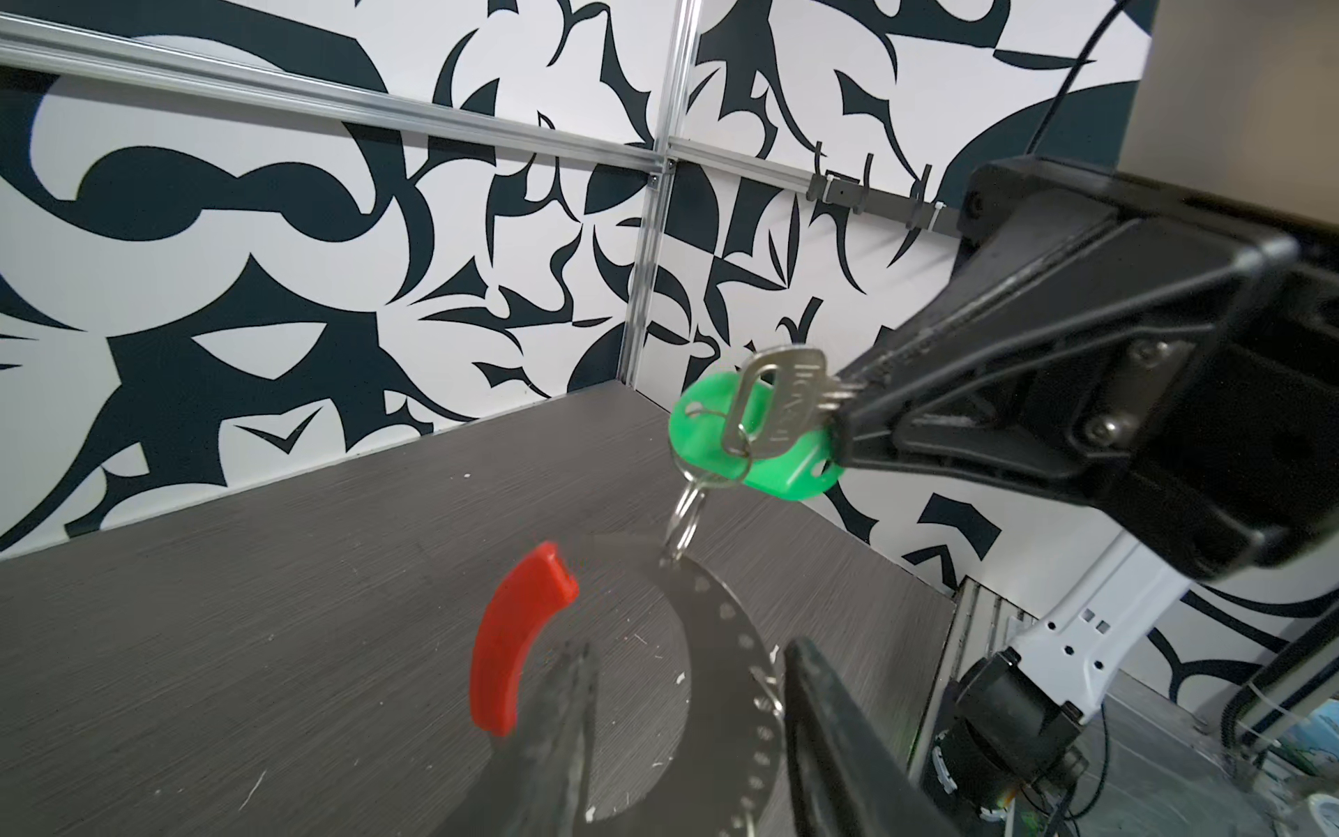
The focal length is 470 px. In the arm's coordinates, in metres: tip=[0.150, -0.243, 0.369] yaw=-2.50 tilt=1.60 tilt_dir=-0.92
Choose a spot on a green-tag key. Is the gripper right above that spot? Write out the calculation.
Green-tag key: pixel (789, 406)
Spot straight below the gripper: below the picture
Gap right in the picture ≈ 0.013 m
Gap up in the picture ≈ 0.022 m
Picture right, in the arm's axes = (cos(yaw), sin(yaw)) = (cos(-2.50), sin(-2.50)) = (-0.801, -0.598)
Picture up, in the arm's axes = (-sin(yaw), cos(yaw)) = (0.598, -0.801)
Move = gap right × picture right + gap up × picture up = 0.013 × (-0.801, -0.598) + 0.022 × (0.598, -0.801) = (0.003, -0.025) m
Goal = tip + move = (0.150, -0.243) + (0.003, -0.025) = (0.153, -0.268) m
Length of the move = √(0.003² + (-0.025)²) = 0.025 m
Lined up (within 0.02 m)? 0.025 ≥ 0.02, so no
